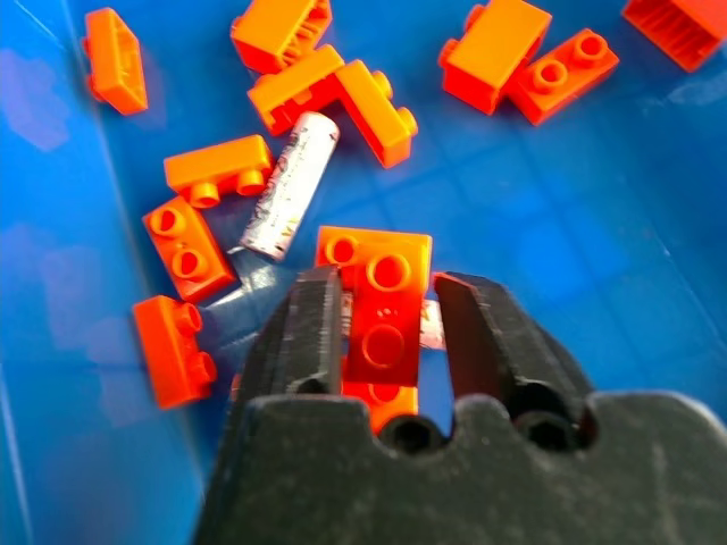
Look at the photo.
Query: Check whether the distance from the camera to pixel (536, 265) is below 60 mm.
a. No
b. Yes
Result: a
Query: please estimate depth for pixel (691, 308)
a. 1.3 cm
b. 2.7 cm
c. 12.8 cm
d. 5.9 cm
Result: c
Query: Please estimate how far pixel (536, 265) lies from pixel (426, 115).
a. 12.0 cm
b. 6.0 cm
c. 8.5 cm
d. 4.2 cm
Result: b
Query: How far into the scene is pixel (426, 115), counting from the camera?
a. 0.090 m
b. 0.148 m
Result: b
